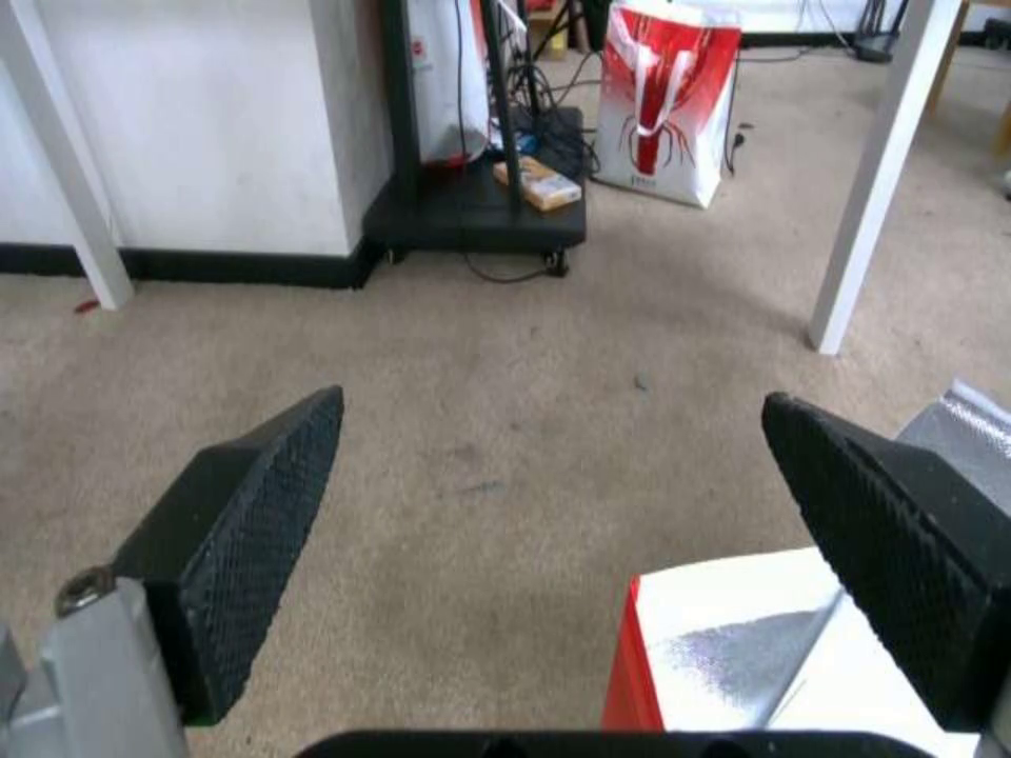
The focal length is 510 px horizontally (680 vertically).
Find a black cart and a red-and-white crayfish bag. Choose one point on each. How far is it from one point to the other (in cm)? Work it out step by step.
Black cart: at (473, 199), depth ≈ 99.9 cm
Red-and-white crayfish bag: at (666, 100), depth ≈ 108.5 cm
Gap in the image plane ≈ 44.7 cm
Depth gap = 108.5 − 99.9 = 8.6 cm
Total distance = √(gap in the image plane² + depth gap²) = √(44.7² + 8.6²) = 45.5 cm
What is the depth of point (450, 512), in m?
0.589
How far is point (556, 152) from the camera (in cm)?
116.0
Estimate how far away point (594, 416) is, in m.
0.698
